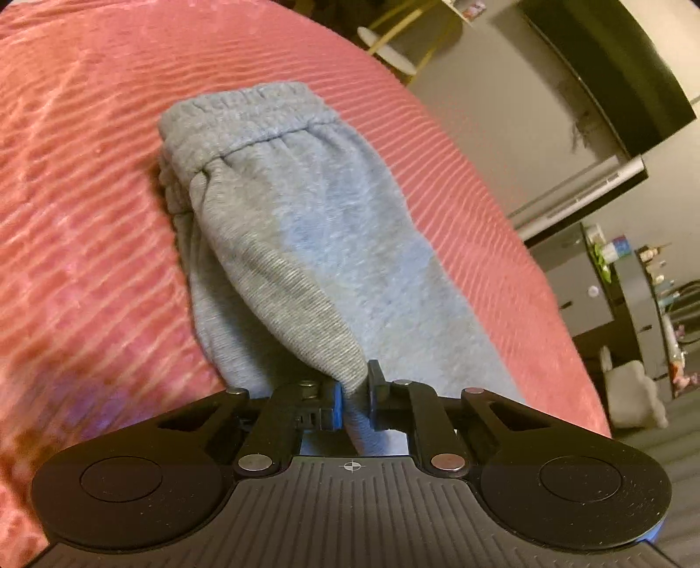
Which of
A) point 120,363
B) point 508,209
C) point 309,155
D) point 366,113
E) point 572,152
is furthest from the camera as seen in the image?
point 508,209

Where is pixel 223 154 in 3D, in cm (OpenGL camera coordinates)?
(-7.0, 7.4, -15.8)

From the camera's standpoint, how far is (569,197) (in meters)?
1.39

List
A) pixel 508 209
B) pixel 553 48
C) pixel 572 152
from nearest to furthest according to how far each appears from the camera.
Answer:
1. pixel 553 48
2. pixel 572 152
3. pixel 508 209

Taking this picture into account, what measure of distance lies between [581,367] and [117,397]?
713mm

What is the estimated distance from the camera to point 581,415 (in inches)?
18.47

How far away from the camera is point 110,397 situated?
116mm

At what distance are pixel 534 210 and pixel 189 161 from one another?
5.967 feet

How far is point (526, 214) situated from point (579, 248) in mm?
452

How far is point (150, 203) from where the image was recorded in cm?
16.2

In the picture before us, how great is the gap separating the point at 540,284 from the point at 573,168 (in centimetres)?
136.0

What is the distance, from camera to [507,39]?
1184 millimetres

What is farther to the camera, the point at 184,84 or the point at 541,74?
the point at 541,74

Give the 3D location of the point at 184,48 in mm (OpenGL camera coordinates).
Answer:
(-162, 233, -220)

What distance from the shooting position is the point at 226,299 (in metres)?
0.15

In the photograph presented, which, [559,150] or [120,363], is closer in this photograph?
[120,363]

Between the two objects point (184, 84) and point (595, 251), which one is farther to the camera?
point (595, 251)

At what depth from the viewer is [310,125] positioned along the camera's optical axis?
20.4 cm

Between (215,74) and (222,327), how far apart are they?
238 millimetres

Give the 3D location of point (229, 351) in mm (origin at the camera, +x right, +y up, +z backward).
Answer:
(-60, -30, -151)

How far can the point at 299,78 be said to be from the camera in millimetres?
308

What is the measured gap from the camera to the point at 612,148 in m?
1.19

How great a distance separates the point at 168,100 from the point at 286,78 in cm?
14.7
